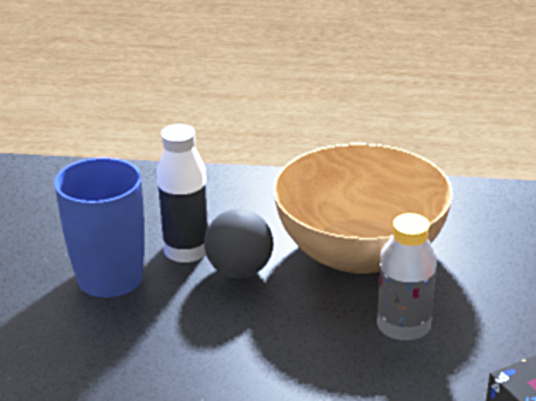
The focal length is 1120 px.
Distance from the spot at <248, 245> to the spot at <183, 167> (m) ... 0.095
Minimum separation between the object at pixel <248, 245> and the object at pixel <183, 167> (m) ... 0.011
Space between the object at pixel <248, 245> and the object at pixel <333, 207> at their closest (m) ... 0.011
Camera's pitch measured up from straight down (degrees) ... 57
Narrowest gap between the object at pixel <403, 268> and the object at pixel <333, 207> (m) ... 0.010
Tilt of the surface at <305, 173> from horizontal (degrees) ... 76
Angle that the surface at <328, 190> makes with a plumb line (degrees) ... 36
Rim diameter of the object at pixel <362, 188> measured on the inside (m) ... 0.169
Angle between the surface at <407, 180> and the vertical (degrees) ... 23
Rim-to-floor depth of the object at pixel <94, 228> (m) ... 0.109
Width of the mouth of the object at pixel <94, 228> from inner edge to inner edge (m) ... 0.073
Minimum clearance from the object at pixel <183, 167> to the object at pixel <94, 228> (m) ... 0.024
